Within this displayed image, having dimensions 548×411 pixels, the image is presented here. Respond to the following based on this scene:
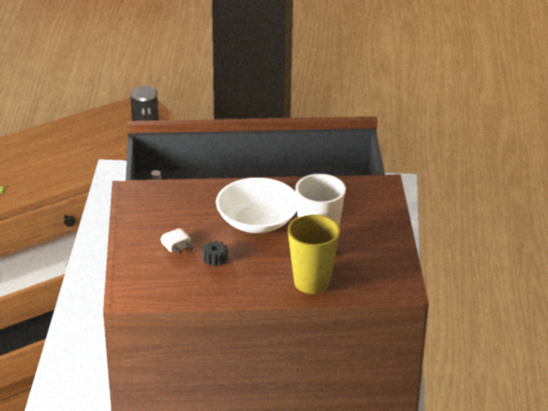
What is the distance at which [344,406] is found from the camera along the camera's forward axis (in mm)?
2059

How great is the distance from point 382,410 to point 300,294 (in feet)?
0.787

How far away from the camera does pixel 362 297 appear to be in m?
1.963

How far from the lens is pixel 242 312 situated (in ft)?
6.368

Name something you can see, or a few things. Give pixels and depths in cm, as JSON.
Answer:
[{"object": "cup", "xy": [312, 251], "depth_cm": 191.2}, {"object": "plug", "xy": [176, 241], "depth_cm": 203.4}]

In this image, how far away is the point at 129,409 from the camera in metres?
2.041

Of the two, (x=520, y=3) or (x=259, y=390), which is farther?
(x=520, y=3)

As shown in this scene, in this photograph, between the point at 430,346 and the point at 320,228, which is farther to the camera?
the point at 430,346

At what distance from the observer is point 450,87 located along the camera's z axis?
184.54 inches

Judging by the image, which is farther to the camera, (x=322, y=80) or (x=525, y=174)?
(x=322, y=80)

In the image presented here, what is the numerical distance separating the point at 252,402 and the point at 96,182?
0.834 m

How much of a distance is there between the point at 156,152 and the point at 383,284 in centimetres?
55.7

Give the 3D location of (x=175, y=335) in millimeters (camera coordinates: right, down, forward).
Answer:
(-139, 182, 1960)

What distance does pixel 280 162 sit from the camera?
2390 mm

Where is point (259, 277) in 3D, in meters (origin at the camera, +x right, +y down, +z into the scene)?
(-0.021, 0.103, 1.996)

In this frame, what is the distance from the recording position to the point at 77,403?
2.247 metres

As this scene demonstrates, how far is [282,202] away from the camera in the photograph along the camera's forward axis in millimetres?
2118

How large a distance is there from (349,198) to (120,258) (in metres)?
0.373
